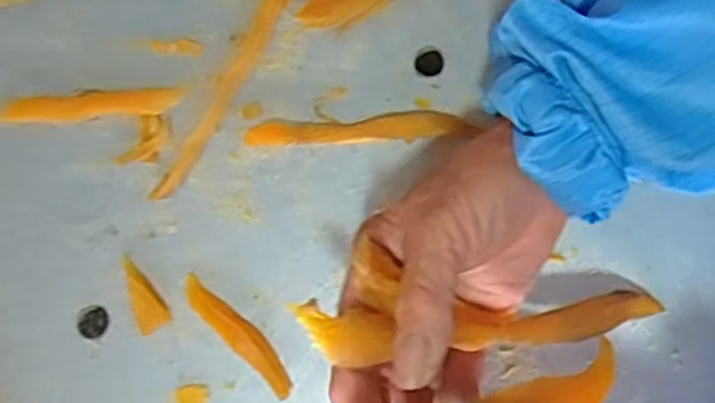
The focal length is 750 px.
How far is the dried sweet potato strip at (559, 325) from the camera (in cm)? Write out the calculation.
Endpoints: (301, 325), (662, 311)
True size ≈ 15.0 cm
Apparent size = √((662 - 301)² + (325 - 311)²) = 361 px
Distance = focal length × true size / apparent size = 750 × 15.0 / 361 = 31.2 cm
